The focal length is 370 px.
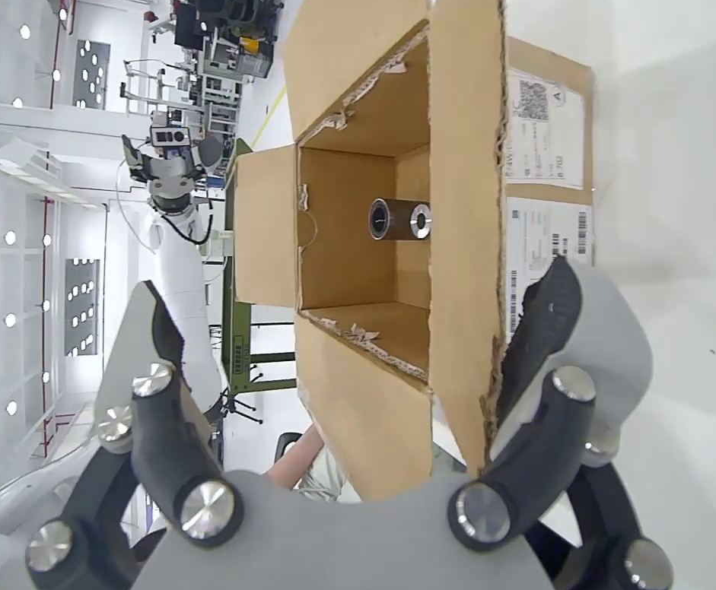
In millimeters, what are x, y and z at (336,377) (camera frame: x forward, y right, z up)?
(366, -24, -81)

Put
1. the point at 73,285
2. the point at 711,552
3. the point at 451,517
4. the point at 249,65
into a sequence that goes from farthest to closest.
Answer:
the point at 73,285 > the point at 249,65 > the point at 711,552 > the point at 451,517

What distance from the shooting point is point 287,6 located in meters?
3.319

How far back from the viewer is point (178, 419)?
3.04 inches

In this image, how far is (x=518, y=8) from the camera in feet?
1.038

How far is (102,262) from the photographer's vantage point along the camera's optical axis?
6405 millimetres

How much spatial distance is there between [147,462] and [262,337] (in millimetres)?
2632

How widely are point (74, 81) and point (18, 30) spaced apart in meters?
0.936

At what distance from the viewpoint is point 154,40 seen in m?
5.084

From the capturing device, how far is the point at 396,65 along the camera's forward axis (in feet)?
0.848

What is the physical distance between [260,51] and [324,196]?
14.381 ft

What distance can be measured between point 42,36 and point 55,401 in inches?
237.80

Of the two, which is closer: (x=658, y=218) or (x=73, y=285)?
(x=658, y=218)

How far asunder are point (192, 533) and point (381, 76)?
0.312 metres

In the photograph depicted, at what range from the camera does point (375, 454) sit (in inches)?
11.93

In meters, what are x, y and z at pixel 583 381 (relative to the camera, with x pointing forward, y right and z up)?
(0.074, 0.046, -0.018)

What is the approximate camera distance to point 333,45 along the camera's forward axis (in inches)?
12.22

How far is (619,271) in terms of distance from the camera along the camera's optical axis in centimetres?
26.7

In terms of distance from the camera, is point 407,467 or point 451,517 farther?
point 407,467

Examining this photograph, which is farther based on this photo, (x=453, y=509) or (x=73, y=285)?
(x=73, y=285)

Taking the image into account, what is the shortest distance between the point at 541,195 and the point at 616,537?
230mm

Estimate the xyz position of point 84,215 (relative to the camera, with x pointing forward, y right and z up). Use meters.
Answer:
(6.288, -4.974, 1.420)

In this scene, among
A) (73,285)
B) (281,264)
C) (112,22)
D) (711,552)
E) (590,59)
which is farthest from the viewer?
(73,285)
